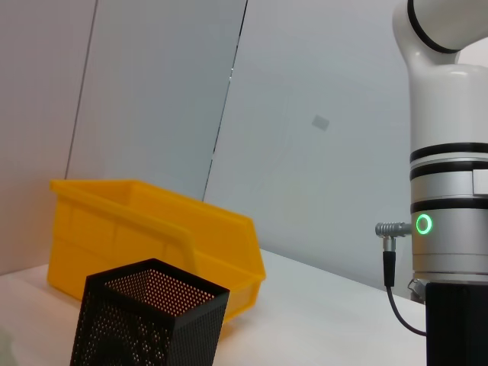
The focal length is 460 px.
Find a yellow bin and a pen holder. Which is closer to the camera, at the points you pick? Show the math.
Yellow bin: pixel (153, 237), depth: about 45.1 cm
Pen holder: pixel (145, 319), depth: about 28.5 cm
Compare the depths: 28.5 < 45.1
Closer: pen holder
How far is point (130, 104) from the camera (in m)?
0.660
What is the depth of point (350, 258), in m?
0.880
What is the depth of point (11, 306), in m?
0.470
